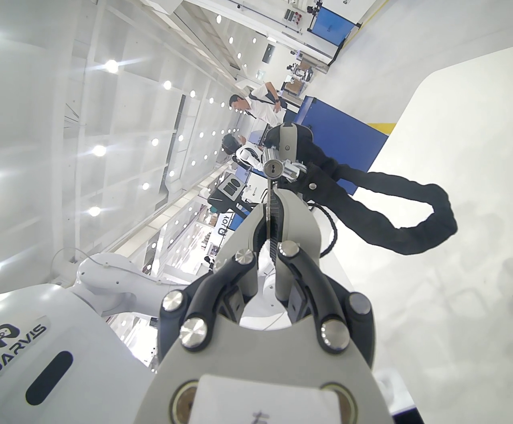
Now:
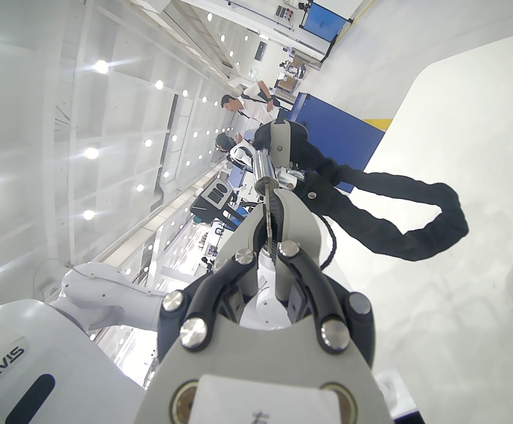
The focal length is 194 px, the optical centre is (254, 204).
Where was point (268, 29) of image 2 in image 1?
[276, 32]
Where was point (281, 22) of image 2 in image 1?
[289, 26]
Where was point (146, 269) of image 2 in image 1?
[149, 266]
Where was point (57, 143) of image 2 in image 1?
[66, 139]
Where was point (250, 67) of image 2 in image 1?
[257, 69]
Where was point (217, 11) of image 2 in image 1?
[226, 14]
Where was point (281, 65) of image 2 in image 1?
[288, 67]
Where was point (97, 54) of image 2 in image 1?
[108, 54]
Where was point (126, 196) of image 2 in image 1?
[131, 194]
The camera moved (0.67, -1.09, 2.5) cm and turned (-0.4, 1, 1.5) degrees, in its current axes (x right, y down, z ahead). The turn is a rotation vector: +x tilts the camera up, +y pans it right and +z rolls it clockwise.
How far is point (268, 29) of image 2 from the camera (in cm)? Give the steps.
Match in image 1: (276, 32)
Lens distortion: too large to triangulate
Estimated depth ≈ 405.5 cm
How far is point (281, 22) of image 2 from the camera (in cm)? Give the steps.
Match in image 1: (289, 26)
Lens distortion: too large to triangulate
Estimated depth ≈ 411.6 cm
